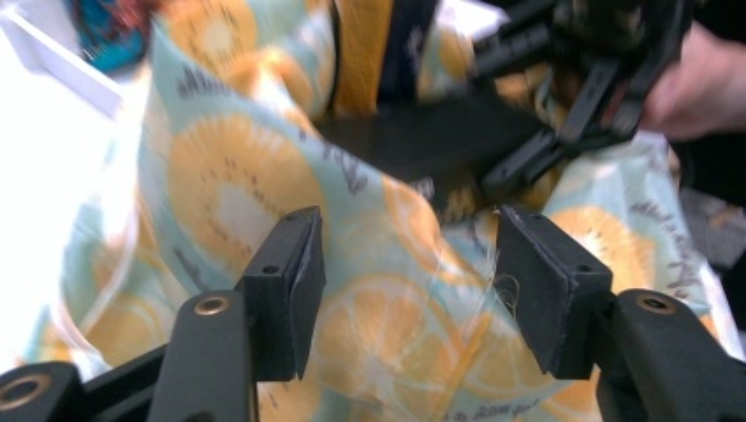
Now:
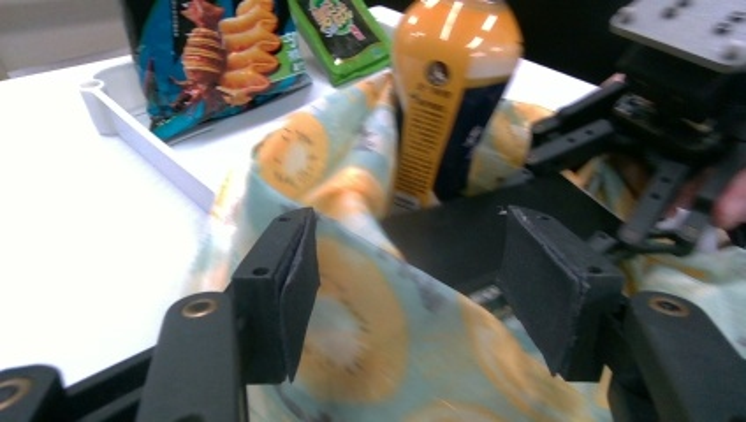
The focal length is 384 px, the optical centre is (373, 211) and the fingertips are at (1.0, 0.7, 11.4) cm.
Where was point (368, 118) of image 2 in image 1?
[303, 18]
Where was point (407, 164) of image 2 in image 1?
[348, 74]
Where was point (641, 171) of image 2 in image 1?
[577, 77]
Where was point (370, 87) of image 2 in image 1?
out of view
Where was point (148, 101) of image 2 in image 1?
[77, 30]
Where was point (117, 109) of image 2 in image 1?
[40, 36]
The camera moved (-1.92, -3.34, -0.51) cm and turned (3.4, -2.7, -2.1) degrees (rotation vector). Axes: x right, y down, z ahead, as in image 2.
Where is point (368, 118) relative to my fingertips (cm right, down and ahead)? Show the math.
Match in image 1: (303, 18)
Lens distortion: small
Without the rotation = (303, 18) rotated by (-3.4, 2.7, 2.1) degrees = (330, 45)
Disparity in y = 45 - 118 = -73 px
Pixels from centre = 45 - 211 = -166 px
Depth = (focal length * move down - pixels from centre * move ahead) / disparity = (384 * (-3.34) - (-166) * (-0.51)) / (-73) = (-1282.56 - 84.66) / (-73) = -1367.22 / (-73) = 18.7 cm
Right of the camera = (x - centre x) * depth / focal length = (368 - 373) * 18.7 / 384 = -0.2 cm
Down from the camera = (y - centre y) * depth / focal length = (118 - 211) * 18.7 / 384 = -4.5 cm
Offset = (right, down, depth) - fingertips = (-0.2, -4.5, 18.7) - (1.0, 0.7, 11.4) = (-1.2, -5.2, 7.3) cm
Would the fingertips close on that exact spot? no
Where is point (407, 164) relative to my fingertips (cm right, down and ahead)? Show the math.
Match in image 1: (348, 74)
Lens distortion: small
Without the rotation = (348, 74) rotated by (-3.4, 2.7, 2.1) degrees = (371, 99)
Disparity in y = 99 - 164 = -65 px
Pixels from centre = 99 - 211 = -112 px
Depth = (focal length * move down - pixels from centre * move ahead) / disparity = (384 * (-3.34) - (-112) * (-0.51)) / (-65) = (-1282.56 - 57.12) / (-65) = -1339.68 / (-65) = 20.6 cm
Right of the camera = (x - centre x) * depth / focal length = (407 - 373) * 20.6 / 384 = 1.8 cm
Down from the camera = (y - centre y) * depth / focal length = (164 - 211) * 20.6 / 384 = -2.5 cm
Offset = (right, down, depth) - fingertips = (1.8, -2.5, 20.6) - (1.0, 0.7, 11.4) = (0.8, -3.2, 9.2) cm
Would the fingertips close on that exact spot? no
